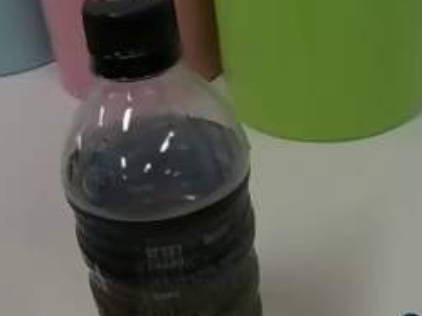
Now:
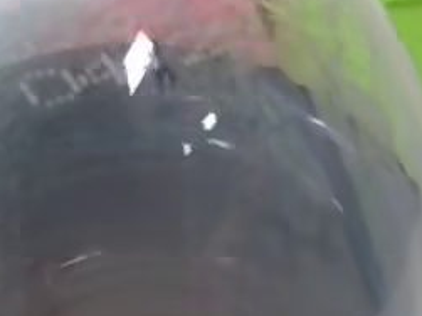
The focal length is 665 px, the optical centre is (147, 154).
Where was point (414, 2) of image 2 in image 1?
out of view
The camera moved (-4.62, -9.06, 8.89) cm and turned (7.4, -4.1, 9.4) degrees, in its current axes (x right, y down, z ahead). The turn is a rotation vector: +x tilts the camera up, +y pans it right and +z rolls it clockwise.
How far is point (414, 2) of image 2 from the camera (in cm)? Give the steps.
In image 1: out of view, so can't triangulate
Depth ≈ 27.6 cm
